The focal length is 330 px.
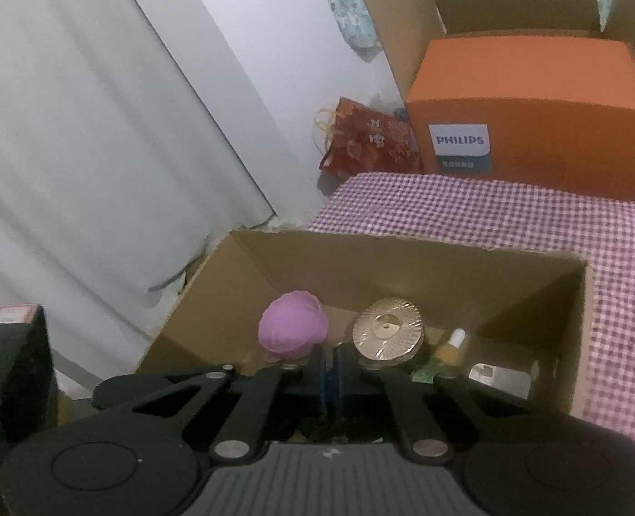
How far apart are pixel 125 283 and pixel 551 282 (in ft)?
3.727

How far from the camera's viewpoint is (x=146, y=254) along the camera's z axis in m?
1.032

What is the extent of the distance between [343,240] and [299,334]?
117 mm

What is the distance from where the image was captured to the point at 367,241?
228 millimetres

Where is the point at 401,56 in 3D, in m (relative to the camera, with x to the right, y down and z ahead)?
(0.126, -0.313, 0.443)

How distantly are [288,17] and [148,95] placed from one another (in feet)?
1.628

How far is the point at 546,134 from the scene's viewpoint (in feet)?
1.209

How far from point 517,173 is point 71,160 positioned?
3.572 feet

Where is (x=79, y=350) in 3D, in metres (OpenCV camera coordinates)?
(-0.765, 0.287, 0.854)

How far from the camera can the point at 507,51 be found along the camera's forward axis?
1.363 ft

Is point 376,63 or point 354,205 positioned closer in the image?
point 354,205

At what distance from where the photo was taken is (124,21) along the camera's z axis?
715mm

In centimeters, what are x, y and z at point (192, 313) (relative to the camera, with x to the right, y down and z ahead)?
(-11.3, 4.9, 28.9)

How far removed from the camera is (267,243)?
29.5cm

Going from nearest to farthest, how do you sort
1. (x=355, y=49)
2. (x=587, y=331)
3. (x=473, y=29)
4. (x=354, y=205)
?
(x=587, y=331) < (x=354, y=205) < (x=473, y=29) < (x=355, y=49)

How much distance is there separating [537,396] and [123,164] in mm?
1110

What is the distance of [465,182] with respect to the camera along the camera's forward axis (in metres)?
0.373

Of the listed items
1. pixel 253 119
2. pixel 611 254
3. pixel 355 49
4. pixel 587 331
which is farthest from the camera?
pixel 355 49

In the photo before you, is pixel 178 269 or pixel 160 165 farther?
pixel 178 269

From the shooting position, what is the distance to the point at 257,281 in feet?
1.123

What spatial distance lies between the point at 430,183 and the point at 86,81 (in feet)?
3.228

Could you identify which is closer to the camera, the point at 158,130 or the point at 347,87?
the point at 158,130

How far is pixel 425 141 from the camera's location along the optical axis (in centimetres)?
50.4
